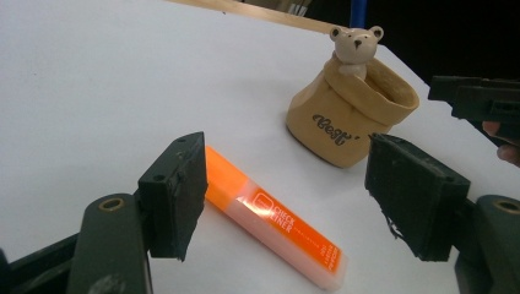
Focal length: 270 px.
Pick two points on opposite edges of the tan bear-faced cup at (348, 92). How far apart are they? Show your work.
True size ≈ 9.9 cm
Edge pixels: (300, 140), (380, 62)
Size in the image = √((380 − 300)² + (140 − 62)²) = 112 px
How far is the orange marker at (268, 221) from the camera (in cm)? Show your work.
True size ≈ 2.4 cm
Edge pixels: (257, 236), (282, 205)
Size in the image = √((282 − 257)² + (236 − 205)²) = 40 px
Distance from the camera = focal length × true size / size in the image = 270 × 2.4 / 40 = 16.2 cm
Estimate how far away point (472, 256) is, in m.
0.065
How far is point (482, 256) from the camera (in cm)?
6.2
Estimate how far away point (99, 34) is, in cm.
23.0
